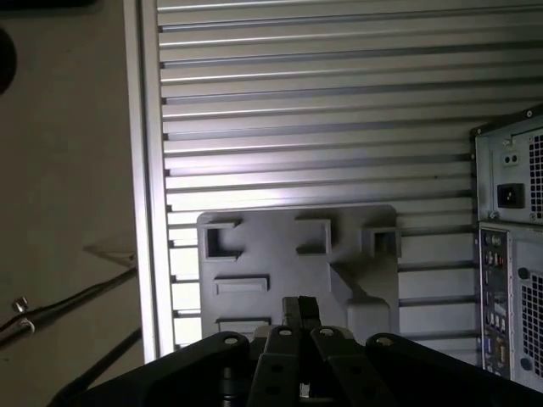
So how far is pixel 487,353 from the fixture plate at 288,255? Answer in centimeters.
23.3
what is distance of the fixture plate at 288,255 to the camera
Answer in centimeters.
36.3
Pixel 99,242 vs pixel 505,355: is the first one nearer the camera?
no
